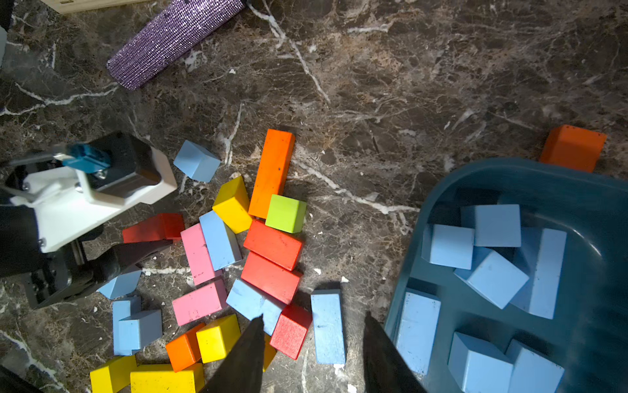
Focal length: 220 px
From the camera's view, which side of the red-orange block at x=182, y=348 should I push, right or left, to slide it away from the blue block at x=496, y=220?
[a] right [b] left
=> a
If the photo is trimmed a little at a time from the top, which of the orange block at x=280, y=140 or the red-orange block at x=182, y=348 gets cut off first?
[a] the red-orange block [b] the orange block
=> b
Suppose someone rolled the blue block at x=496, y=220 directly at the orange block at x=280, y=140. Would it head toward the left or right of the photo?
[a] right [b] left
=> b
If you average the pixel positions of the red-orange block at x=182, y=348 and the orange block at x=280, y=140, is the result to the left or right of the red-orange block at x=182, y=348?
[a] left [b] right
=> b
